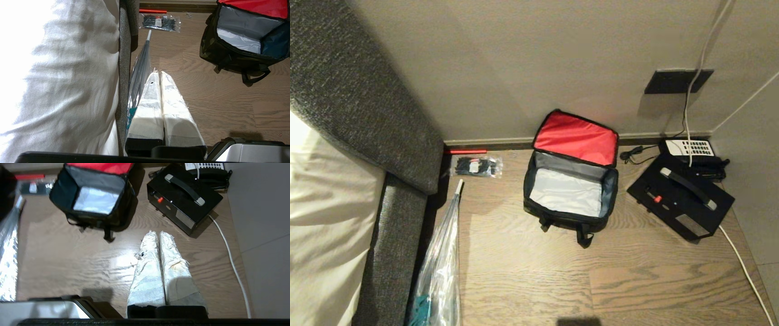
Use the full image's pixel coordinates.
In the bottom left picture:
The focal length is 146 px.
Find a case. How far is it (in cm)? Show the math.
Location: (172, 196)
Endpoints: (156, 174), (205, 216)
Span in the image = √((205 − 156)² + (216 − 174)²) = 65 px
Actual span ≈ 28.5 cm
Depth = focal length × actual span ÷ span in the image = 146 × 28.5 ÷ 65 = 64.0 cm
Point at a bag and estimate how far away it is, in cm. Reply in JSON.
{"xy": [91, 218], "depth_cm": 61.9}
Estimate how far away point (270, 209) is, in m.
0.491
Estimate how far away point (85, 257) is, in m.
0.710
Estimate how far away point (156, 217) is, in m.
0.746
